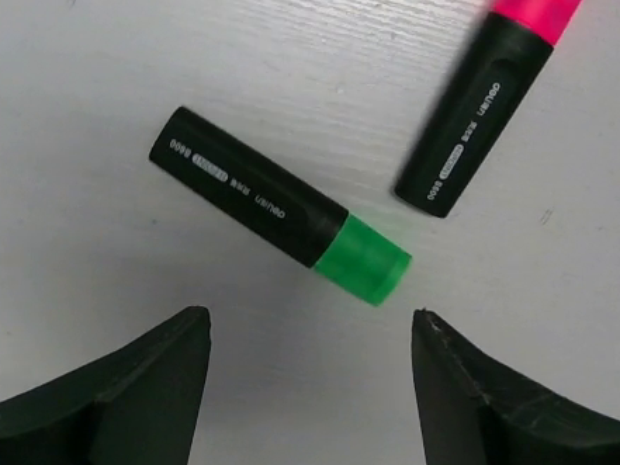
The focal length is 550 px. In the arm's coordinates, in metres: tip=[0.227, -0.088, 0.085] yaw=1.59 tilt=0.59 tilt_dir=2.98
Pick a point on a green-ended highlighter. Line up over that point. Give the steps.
Green-ended highlighter: at (270, 207)
Going straight down, the gripper lands at: (295, 253)
Offset right in the image ≈ -0.009 m
Offset up in the image ≈ 0.018 m
Image right, in the arm's axes = (cos(yaw), sin(yaw)) = (cos(1.59), sin(1.59)) = (-0.019, 1.000)
Image up, in the arm's axes = (-sin(yaw), cos(yaw)) = (-1.000, -0.019)
Move = offset right * image right + offset up * image up = -0.009 * (-0.019, 1.000) + 0.018 * (-1.000, -0.019) = (-0.018, -0.009) m
Goal = tip + move = (0.227, -0.088) + (-0.018, -0.009) = (0.209, -0.097) m
Length of the move = sqrt((-0.018)^2 + (-0.009)^2) = 0.02012 m
Lined up before the move (within 0.02 m)? 0.02012 >= 0.02, so no
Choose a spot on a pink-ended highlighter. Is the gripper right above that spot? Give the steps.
Pink-ended highlighter: at (494, 76)
Going straight down, the gripper lands at: (295, 253)
Offset right in the image ≈ 0.071 m
Offset up in the image ≈ 0.065 m
Image right, in the arm's axes = (cos(yaw), sin(yaw)) = (cos(1.59), sin(1.59)) = (-0.019, 1.000)
Image up, in the arm's axes = (-sin(yaw), cos(yaw)) = (-1.000, -0.019)
Move = offset right * image right + offset up * image up = 0.071 * (-0.019, 1.000) + 0.065 * (-1.000, -0.019) = (-0.066, 0.070) m
Goal = tip + move = (0.227, -0.088) + (-0.066, 0.070) = (0.161, -0.018) m
Length of the move = sqrt((-0.066)^2 + 0.070^2) = 0.096 m
Lined up (within 0.02 m)? 0.096 >= 0.02, so no
